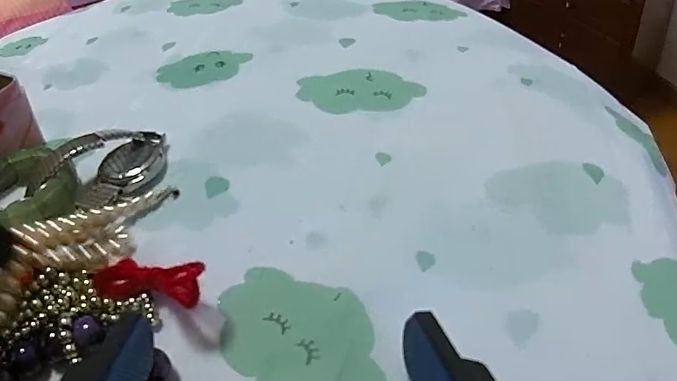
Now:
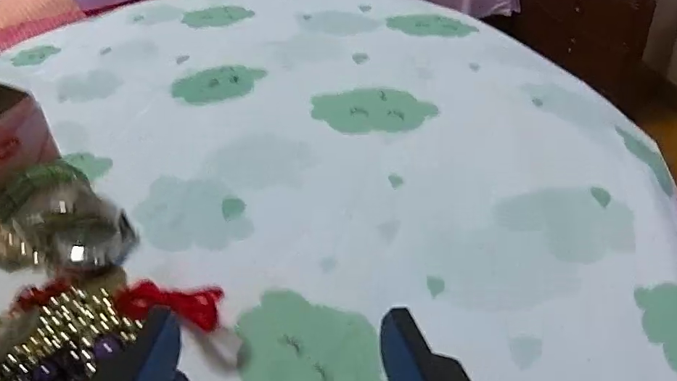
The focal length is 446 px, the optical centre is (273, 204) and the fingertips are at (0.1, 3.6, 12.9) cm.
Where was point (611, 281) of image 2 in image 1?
[607, 256]
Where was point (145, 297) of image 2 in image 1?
[126, 277]
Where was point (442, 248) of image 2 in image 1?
[433, 224]
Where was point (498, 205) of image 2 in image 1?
[489, 182]
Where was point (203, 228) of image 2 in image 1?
[186, 206]
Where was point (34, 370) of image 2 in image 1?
[12, 352]
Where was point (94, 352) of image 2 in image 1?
[73, 332]
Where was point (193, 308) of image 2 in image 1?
[174, 284]
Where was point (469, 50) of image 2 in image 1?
[456, 33]
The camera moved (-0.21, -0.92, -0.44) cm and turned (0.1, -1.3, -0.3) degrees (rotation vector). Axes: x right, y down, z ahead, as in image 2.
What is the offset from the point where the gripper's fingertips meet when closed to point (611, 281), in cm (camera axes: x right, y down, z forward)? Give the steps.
Match in image 1: (607, 256)
Lens distortion: too large to triangulate
Depth by eye ~ 13.2 cm
Right of the camera ~ 12.9 cm
Down from the camera ~ 2.9 cm
Offset = (right, down, depth) - fingertips = (12.9, 2.9, 13.2) - (0.1, 3.6, 12.9) = (12.8, -0.7, 0.3) cm
Is that point where the fingertips would close? no
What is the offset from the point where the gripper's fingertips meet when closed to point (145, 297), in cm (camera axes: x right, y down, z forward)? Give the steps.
Match in image 1: (126, 277)
Lens distortion: too large to triangulate
Depth by eye ~ 16.4 cm
Right of the camera ~ -4.9 cm
Down from the camera ~ 3.6 cm
Offset = (right, down, depth) - fingertips = (-4.9, 3.6, 16.4) - (0.1, 3.6, 12.9) = (-5.0, 0.0, 3.5) cm
Is that point where the fingertips would close? no
